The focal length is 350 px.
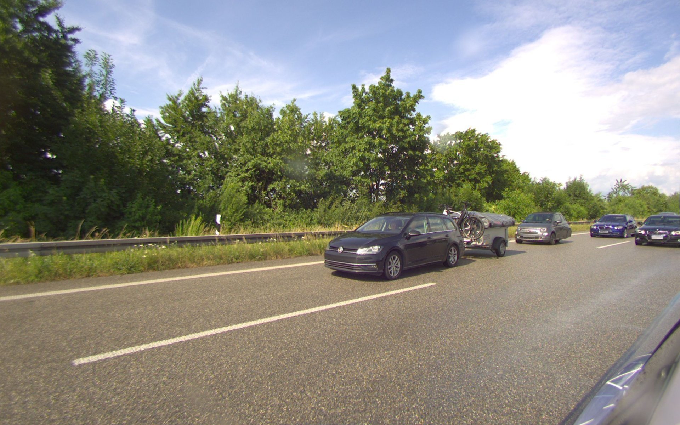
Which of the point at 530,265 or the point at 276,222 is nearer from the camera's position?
the point at 530,265

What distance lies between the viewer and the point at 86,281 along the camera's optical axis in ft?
24.0

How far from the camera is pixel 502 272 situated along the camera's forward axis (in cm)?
839

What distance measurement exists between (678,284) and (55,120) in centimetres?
1803

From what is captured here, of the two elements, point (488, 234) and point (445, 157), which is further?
point (445, 157)

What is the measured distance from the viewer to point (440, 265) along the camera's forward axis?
943cm

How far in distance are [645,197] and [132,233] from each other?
3692 inches

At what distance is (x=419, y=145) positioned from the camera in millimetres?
20183

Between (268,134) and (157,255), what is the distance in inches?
441

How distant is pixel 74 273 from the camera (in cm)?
776

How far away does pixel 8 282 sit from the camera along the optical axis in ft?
22.9

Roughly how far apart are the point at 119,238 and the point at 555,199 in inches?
1470

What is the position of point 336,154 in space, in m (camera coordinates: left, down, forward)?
(-0.10, -3.21, 21.79)

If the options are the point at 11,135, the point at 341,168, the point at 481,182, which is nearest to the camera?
the point at 11,135

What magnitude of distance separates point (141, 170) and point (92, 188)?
5.54 feet

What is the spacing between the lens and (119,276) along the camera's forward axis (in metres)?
7.79

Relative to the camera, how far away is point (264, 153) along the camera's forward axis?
20.3 metres

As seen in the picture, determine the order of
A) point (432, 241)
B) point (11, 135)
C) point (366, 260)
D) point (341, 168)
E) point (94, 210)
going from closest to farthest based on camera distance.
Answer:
1. point (366, 260)
2. point (432, 241)
3. point (94, 210)
4. point (11, 135)
5. point (341, 168)

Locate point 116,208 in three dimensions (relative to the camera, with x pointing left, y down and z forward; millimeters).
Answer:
(6915, -4, 11105)

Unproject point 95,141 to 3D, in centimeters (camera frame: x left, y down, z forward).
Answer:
(793, -215, 1163)

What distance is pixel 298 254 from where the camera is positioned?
37.5 ft

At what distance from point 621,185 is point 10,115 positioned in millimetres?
97073

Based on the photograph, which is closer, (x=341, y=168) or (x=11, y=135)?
(x=11, y=135)
